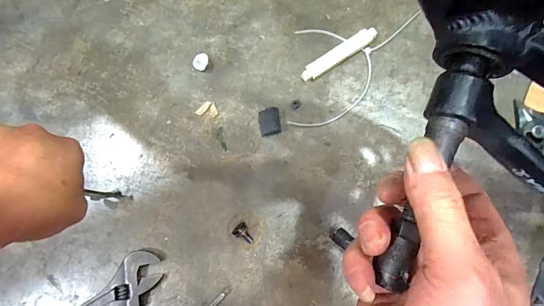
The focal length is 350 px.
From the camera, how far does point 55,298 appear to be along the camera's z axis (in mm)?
448

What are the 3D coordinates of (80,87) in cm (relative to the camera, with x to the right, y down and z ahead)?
(-28.0, -9.5, 51.6)

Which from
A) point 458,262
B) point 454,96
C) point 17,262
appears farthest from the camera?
point 17,262

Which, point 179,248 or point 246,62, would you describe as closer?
point 179,248

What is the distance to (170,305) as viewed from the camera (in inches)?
17.27

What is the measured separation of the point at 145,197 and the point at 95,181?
7.4 cm

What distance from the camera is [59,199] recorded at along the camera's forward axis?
9.99 inches

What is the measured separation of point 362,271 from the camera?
185mm

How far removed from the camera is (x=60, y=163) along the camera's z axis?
262 mm

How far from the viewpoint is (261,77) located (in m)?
0.51

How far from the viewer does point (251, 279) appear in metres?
0.44

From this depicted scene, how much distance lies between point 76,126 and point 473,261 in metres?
0.52

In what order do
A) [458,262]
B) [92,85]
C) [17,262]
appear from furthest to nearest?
[92,85], [17,262], [458,262]

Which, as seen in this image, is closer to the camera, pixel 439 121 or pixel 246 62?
pixel 439 121

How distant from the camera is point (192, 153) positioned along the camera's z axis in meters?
0.49

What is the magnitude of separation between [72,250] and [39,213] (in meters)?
0.26

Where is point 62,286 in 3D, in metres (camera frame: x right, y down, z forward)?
(-0.267, 0.171, 0.451)

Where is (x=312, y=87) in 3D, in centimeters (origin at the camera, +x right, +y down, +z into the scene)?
(5.7, -9.2, 50.0)

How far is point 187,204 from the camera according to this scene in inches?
18.52

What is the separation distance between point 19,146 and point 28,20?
0.41m

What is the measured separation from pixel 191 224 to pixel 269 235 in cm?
10.4

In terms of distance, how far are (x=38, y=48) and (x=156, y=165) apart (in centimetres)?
26.3

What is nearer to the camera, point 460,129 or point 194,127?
point 460,129
